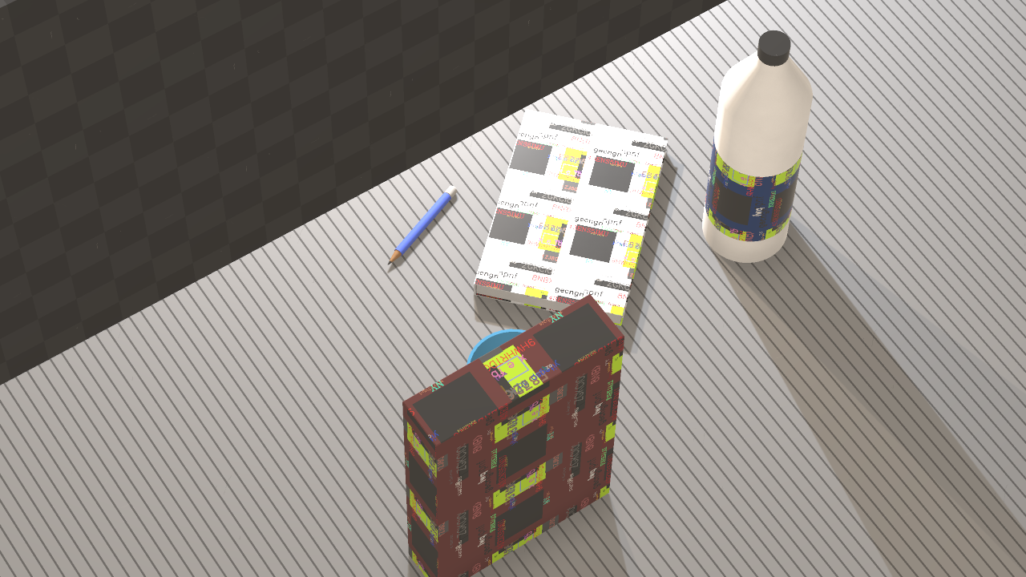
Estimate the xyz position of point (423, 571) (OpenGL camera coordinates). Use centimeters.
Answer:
(-8.4, -26.8, -250.8)

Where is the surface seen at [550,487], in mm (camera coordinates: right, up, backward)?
(35, -185, -2468)

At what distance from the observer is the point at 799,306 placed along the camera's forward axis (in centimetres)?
268.0

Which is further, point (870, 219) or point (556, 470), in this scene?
point (870, 219)

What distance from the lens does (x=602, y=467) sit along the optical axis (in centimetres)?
250.6

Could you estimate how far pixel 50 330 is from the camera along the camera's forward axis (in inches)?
125.02

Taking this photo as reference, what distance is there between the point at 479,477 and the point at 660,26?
125.5 cm

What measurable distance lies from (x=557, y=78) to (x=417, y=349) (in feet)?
2.816

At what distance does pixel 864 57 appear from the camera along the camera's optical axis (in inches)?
112.10

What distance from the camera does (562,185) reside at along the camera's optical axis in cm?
272.9

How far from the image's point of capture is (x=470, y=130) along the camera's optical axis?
339.5cm

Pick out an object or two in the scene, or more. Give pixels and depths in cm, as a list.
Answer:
- pen [423, 223]: 271.5 cm
- bottle [757, 152]: 254.1 cm

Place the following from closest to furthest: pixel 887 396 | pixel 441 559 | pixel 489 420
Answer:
pixel 489 420, pixel 441 559, pixel 887 396

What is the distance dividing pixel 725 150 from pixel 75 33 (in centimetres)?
70.8

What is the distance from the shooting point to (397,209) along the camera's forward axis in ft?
8.972

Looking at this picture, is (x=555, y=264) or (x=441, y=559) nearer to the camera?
(x=441, y=559)

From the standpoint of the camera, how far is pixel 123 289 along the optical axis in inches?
125.99

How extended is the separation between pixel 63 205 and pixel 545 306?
25.22 inches
